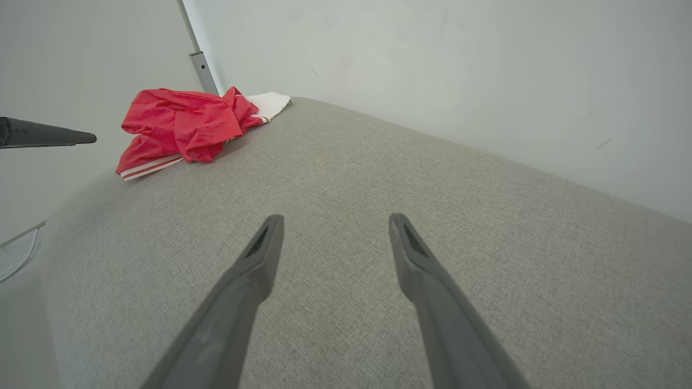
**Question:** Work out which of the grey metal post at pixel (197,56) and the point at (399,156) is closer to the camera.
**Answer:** the point at (399,156)

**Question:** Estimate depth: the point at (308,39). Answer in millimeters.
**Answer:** roughly 589 mm

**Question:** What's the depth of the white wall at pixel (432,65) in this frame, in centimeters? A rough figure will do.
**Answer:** roughly 44 cm

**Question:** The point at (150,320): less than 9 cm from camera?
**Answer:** no

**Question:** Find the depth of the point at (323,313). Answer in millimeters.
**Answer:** roughly 184 mm

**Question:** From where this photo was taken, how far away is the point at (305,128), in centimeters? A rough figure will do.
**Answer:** roughly 41 cm

